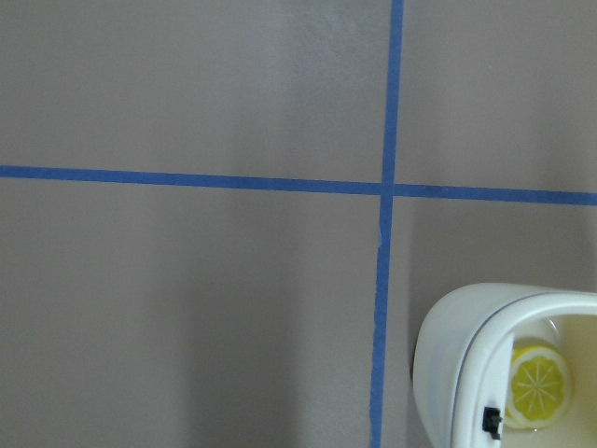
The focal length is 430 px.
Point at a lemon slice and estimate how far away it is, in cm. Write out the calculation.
Pixel: (539, 386)
Opposite edges: (537, 427), (542, 346)
Apparent span = √((542 - 537)² + (427 - 346)²) = 81 px
Physical span ≈ 6.1 cm
Depth = focal length × physical span / apparent span = 430 × 6.1 / 81 = 32.4 cm
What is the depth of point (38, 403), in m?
0.36
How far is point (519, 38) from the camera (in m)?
0.35
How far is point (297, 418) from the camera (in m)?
0.34
